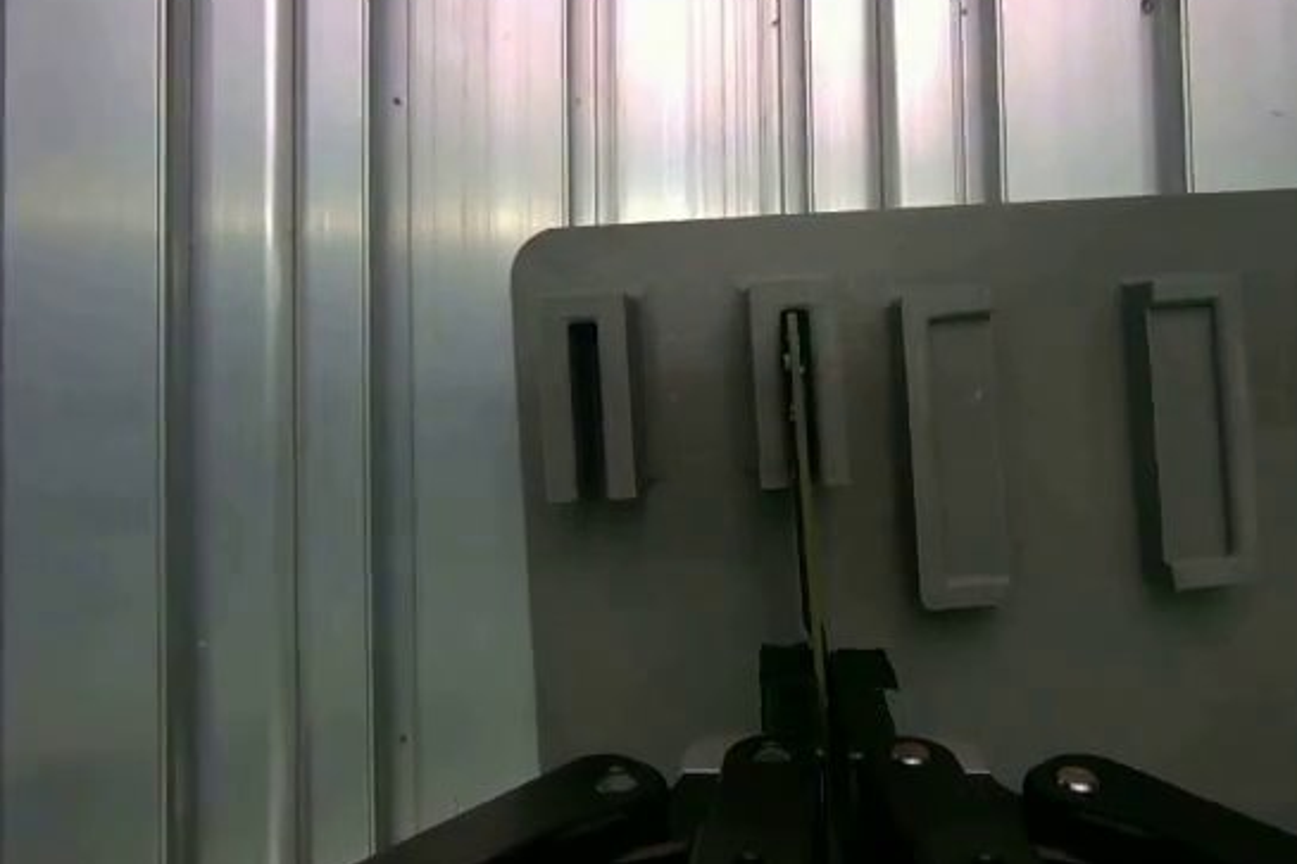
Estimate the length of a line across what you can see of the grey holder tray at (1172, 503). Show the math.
Physical size ≈ 11.1 cm
Opposite edges: (1018, 205), (1018, 772)
Size in the image = 772 − 205 = 567 px
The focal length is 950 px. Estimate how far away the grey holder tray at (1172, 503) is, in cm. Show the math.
Distance from the camera = focal length × physical size ÷ size in the image = 950 × 11.1 ÷ 567 = 18.6 cm
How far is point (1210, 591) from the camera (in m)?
0.18
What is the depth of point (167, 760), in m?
0.18
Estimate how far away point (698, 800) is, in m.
0.11
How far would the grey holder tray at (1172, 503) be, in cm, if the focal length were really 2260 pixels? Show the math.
Distance from the camera = focal length × physical size ÷ size in the image = 2260 × 11.1 ÷ 567 = 44.2 cm
